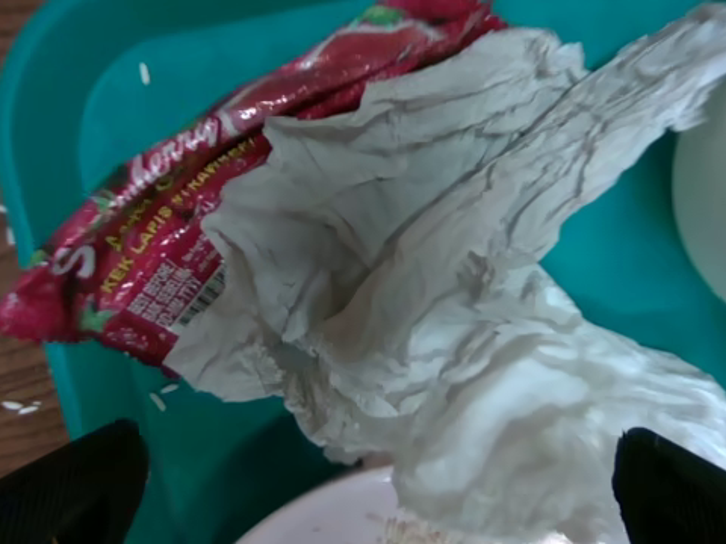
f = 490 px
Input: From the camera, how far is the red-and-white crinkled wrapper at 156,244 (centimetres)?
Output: About 13.3 centimetres
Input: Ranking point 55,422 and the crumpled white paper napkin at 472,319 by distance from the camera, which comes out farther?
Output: Point 55,422
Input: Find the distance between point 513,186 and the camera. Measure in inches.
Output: About 4.5 inches
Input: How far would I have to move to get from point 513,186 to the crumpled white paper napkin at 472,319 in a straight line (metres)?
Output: About 0.033 metres
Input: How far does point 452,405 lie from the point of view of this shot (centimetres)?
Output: About 12.2 centimetres
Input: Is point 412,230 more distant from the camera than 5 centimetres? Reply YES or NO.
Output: YES
